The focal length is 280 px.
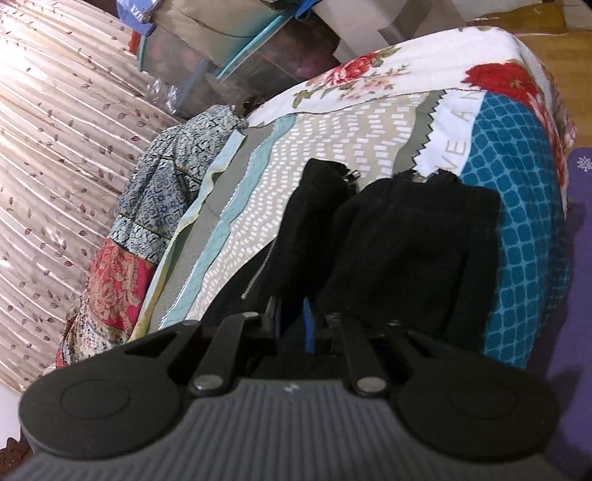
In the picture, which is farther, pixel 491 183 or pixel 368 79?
pixel 368 79

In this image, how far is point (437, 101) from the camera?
0.20m

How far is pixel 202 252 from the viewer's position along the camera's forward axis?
18.77 inches

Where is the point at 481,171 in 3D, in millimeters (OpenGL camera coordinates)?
(122, 44, -144)

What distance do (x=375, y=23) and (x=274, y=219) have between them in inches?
14.89

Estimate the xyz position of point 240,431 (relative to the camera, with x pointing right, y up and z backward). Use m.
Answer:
(-0.010, -0.035, -0.042)

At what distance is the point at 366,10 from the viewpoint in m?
0.33

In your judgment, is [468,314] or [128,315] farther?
[128,315]

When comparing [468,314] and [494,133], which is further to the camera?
[494,133]

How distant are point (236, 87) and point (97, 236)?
93.0 cm

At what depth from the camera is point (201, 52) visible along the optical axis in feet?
1.95

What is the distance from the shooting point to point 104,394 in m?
0.04

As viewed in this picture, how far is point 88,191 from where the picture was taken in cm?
97.9

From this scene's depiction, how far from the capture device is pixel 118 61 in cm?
86.4

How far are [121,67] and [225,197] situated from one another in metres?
1.01

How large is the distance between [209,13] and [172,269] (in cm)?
58.3

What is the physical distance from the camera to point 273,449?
3.8cm
